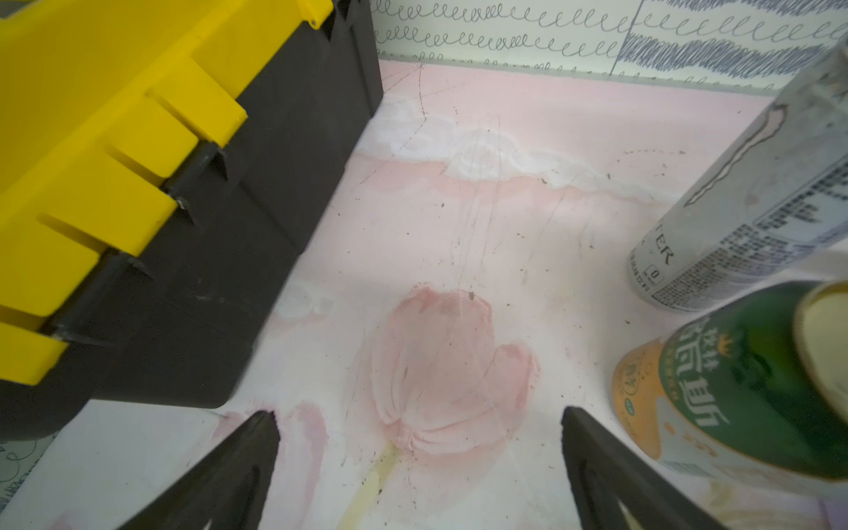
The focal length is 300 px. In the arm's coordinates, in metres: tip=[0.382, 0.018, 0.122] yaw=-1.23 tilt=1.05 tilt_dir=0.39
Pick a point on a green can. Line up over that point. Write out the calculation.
Green can: at (731, 396)
Where the gripper would land: (435, 446)
Offset right in the picture ≈ 0.108 m
Offset up in the picture ≈ 0.008 m
Picture right, in the arm's axes = (cos(yaw), sin(yaw)) = (cos(-1.23), sin(-1.23)) = (0.334, -0.942)
Picture up, in the arm's axes = (-sin(yaw), cos(yaw)) = (0.942, 0.334)
Move = offset right × picture right + offset up × picture up = 0.108 × (0.334, -0.942) + 0.008 × (0.942, 0.334) = (0.044, -0.099) m
Target = tip + move = (0.382, 0.018) + (0.044, -0.099) = (0.426, -0.081) m
Distance to move = √(0.044² + (-0.099)²) = 0.108 m
Already lined up (within 0.02 m)? 0.108 ≥ 0.02, so no
